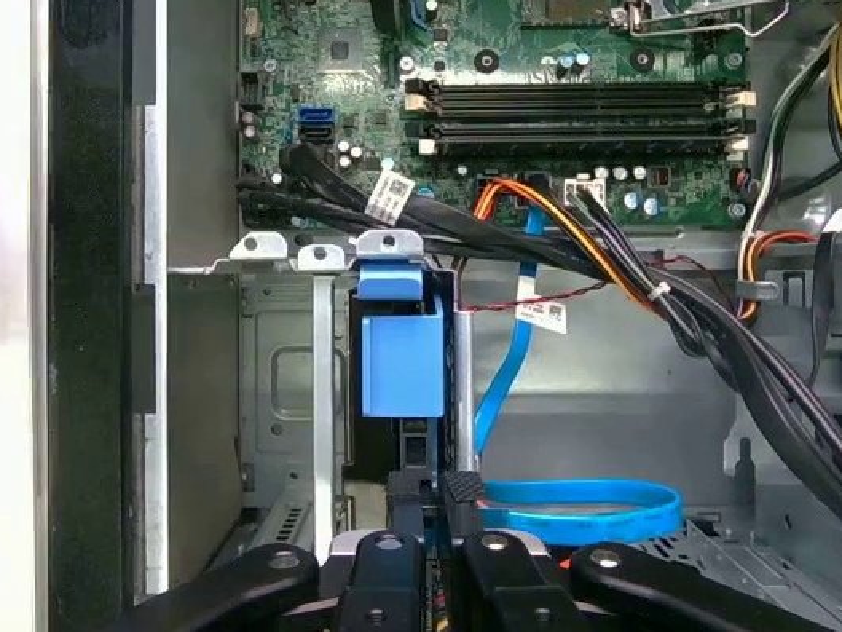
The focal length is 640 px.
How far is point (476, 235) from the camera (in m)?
0.241
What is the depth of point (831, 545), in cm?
25.0
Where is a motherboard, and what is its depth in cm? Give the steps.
Pixel: (522, 11)
Edges: (243, 47), (745, 47)
Size in pixels = 745 - 243 = 502 px
Actual size ≈ 24.2 cm
Depth = focal length × actual size / size in pixels = 640 × 24.2 / 502 = 30.9 cm
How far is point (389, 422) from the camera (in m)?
0.170
